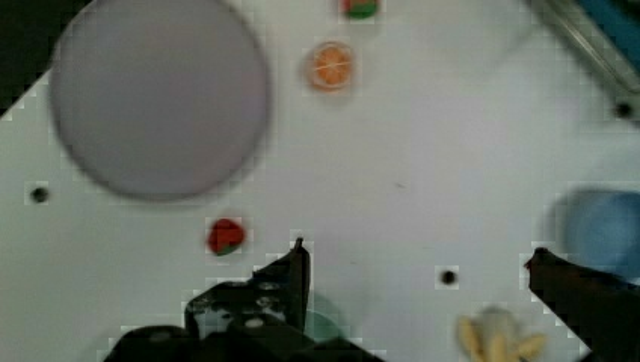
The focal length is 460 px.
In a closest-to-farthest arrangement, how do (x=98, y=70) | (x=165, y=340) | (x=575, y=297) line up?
(x=165, y=340), (x=575, y=297), (x=98, y=70)

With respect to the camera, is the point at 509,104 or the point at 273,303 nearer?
the point at 273,303

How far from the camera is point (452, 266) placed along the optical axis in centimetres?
54.7

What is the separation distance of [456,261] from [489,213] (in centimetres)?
6.8

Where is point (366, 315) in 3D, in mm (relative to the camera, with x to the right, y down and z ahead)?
(47, 166, 549)

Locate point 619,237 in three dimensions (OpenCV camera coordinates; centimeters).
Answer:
(33.1, 7.1, 53.0)

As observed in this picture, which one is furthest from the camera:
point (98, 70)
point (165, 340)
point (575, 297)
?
point (98, 70)

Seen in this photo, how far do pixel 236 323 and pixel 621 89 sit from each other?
1.851 ft

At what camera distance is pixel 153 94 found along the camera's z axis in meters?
0.501

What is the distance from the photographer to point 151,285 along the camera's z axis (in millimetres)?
552

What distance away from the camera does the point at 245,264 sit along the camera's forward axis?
1.815ft

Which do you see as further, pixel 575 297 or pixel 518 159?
pixel 518 159

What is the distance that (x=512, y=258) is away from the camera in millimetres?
547

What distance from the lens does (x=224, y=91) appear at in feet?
1.688

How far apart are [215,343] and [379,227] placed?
1.492ft

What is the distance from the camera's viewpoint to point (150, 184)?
0.523 meters

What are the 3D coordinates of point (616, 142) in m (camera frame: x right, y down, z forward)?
(0.336, -0.037, 0.544)

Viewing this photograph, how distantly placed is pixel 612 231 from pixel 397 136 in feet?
0.865

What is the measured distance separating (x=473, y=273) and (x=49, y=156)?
1.657 feet

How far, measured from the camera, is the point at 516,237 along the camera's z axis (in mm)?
547

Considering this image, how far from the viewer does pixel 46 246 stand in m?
0.543

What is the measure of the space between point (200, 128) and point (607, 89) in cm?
46.5
